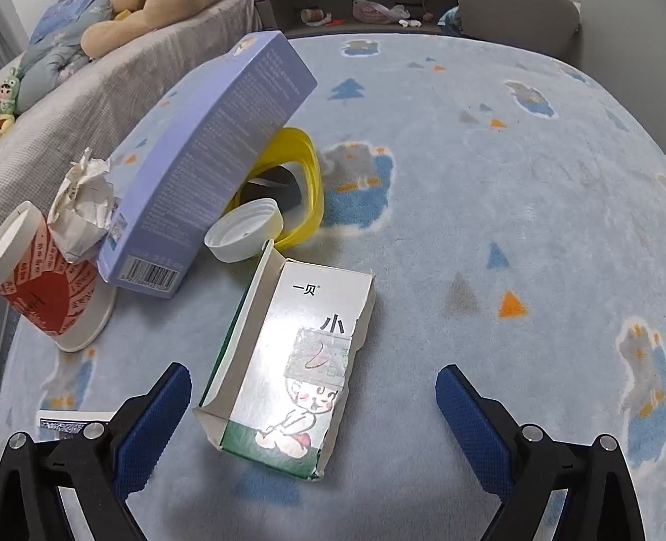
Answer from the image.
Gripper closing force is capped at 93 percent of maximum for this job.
(1) So which is further, the spot at (242, 230) or the torn white-and-green carton at (298, 361)?
Solution: spot at (242, 230)
(2) Looking at this photo, what's the depth of the tilted purple box at (208, 164), in centimeters?
Solution: 13.4
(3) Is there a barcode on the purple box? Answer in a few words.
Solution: Yes, there is
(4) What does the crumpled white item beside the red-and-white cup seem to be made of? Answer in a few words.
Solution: Paper or tissue
(5) checking depth order, the spot at pixel (210, 51) or the blue fleece table cover at (490, 194) nearer the camera?
Solution: blue fleece table cover at (490, 194)
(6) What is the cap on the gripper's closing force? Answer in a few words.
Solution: 93 percent of maximum
(7) Need depth of the spot at pixel (333, 281) from the camera. [centimeters]
Solution: 12.0
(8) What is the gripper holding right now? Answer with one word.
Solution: Nothing
